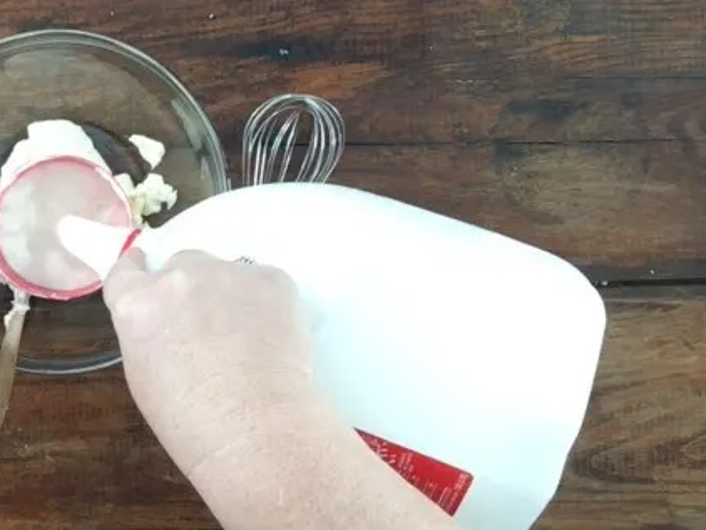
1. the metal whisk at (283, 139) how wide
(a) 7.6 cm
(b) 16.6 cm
a
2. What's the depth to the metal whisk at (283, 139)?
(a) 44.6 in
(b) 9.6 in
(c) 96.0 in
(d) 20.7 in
a
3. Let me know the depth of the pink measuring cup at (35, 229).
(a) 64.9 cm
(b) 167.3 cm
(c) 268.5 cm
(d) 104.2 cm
d
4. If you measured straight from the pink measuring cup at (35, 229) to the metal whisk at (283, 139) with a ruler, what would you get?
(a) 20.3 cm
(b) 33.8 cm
a
